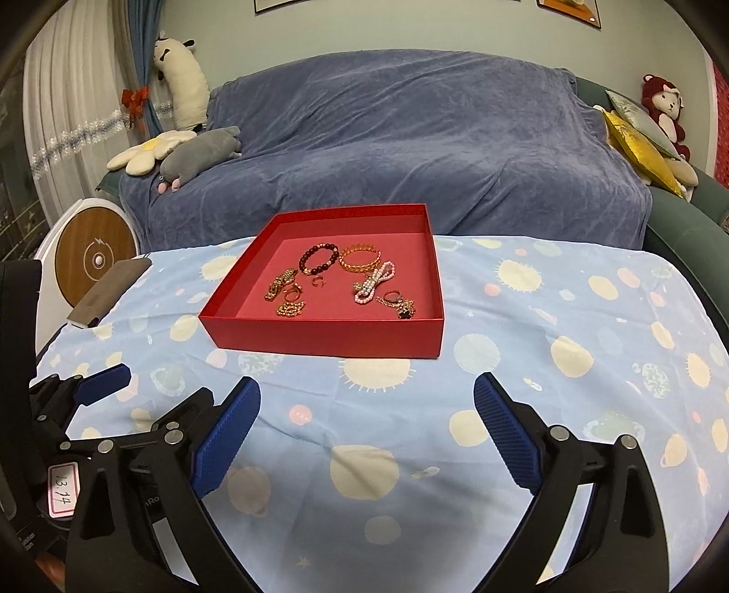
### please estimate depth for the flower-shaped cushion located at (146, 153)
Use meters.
0.901m

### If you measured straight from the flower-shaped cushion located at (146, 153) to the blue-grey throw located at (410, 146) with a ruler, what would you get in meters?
1.211m

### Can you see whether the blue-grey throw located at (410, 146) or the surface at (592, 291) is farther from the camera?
The blue-grey throw located at (410, 146)

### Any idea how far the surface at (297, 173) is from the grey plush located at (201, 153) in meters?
0.574m

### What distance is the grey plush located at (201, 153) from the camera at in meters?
0.974m

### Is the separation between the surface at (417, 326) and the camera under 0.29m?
Yep

